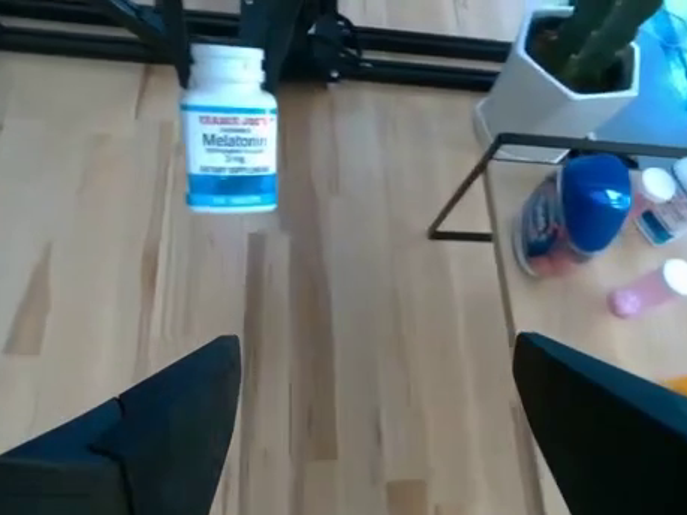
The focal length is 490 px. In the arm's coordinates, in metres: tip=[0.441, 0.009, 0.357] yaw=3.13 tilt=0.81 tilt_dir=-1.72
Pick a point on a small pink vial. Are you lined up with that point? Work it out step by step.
Small pink vial: pixel (648, 289)
Going straight down, the gripper lands at: (294, 461)
Gap right in the picture ≈ 0.240 m
Gap up in the picture ≈ 0.105 m
Picture right, in the arm's axes = (cos(yaw), sin(yaw)) = (cos(3.13), sin(3.13)) = (-1.000, 0.012)
Picture up, in the arm's axes = (-sin(yaw), cos(yaw)) = (-0.012, -1.000)
Move = gap right × picture right + gap up × picture up = 0.240 × (-1.000, 0.012) + 0.105 × (-0.012, -1.000) = (-0.241, -0.102) m
Target = tip + move = (0.441, 0.009) + (-0.241, -0.102) = (0.200, -0.093) m
Distance to move = √((-0.241)² + (-0.102)²) = 0.262 m
Lined up (within 0.02 m)? 0.262 ≥ 0.02, so no
